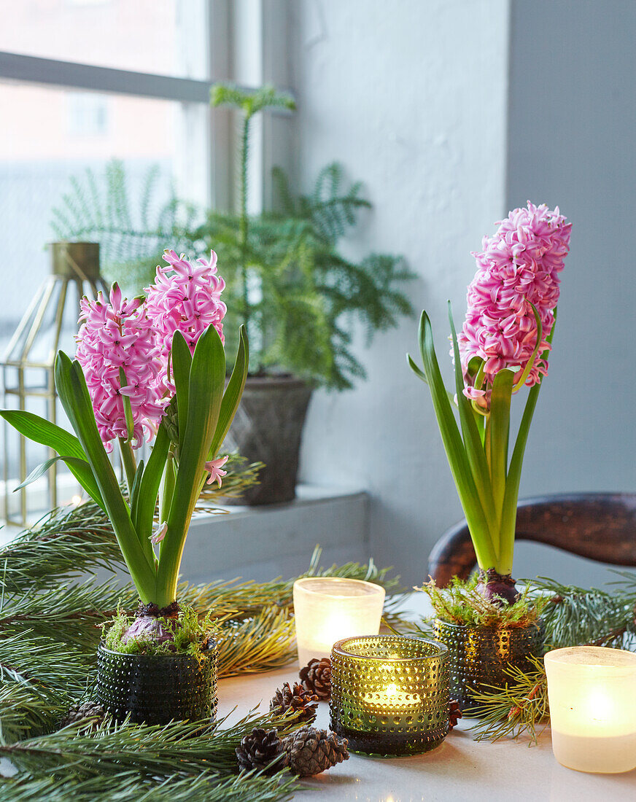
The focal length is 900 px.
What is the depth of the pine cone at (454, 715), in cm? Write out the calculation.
Endpoints: (452, 700), (452, 729)
True size ~ 1.9 cm
Size in the image = 729 - 700 = 29 px
Distance from the camera = focal length * true size / size in the image = 900 * 1.9 / 29 = 59.0 cm
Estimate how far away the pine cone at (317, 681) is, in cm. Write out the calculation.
Endpoints: (323, 657), (323, 700)
True size ~ 2.9 cm
Size in the image = 700 - 657 = 43 px
Distance from the camera = focal length * true size / size in the image = 900 * 2.9 / 43 = 60.7 cm
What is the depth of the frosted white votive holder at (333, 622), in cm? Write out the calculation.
Endpoints: (293, 598), (384, 598)
True size ~ 6.5 cm
Size in the image = 384 - 293 = 91 px
Distance from the camera = focal length * true size / size in the image = 900 * 6.5 / 91 = 64.3 cm
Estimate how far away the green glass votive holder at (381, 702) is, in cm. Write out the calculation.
Endpoints: (389, 635), (389, 756)
True size ~ 7.0 cm
Size in the image = 756 - 635 = 121 px
Distance from the camera = focal length * true size / size in the image = 900 * 7.0 / 121 = 52.1 cm
